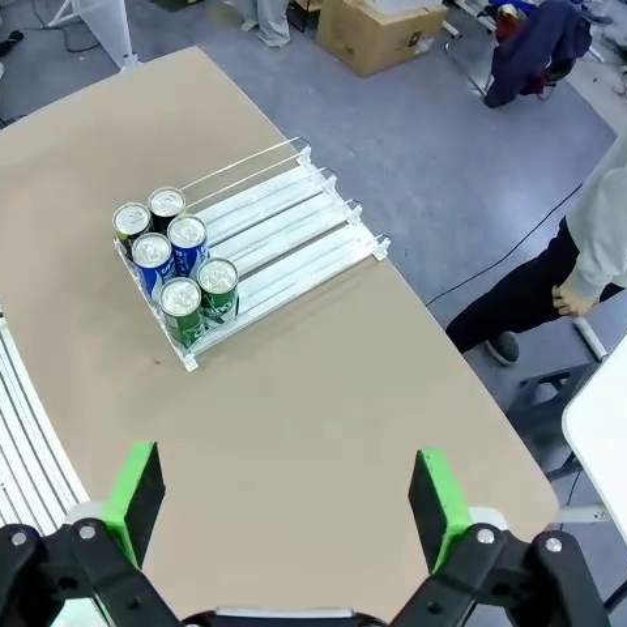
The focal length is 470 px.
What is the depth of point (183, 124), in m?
0.839
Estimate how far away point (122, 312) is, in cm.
69.6
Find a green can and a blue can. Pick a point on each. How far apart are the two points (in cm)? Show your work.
Green can: pixel (182, 293), depth ≈ 56.4 cm
Blue can: pixel (188, 231), depth ≈ 59.6 cm
Offset in the image plane ≈ 8.3 cm
Depth offset = 59.6 - 56.4 = 3.2 cm
Straight-line distance = √(offset in the image plane² + depth offset²) = √(8.3² + 3.2²) = 8.9 cm
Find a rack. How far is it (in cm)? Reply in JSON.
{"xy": [289, 234], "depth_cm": 76.5}
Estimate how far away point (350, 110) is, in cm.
207.9
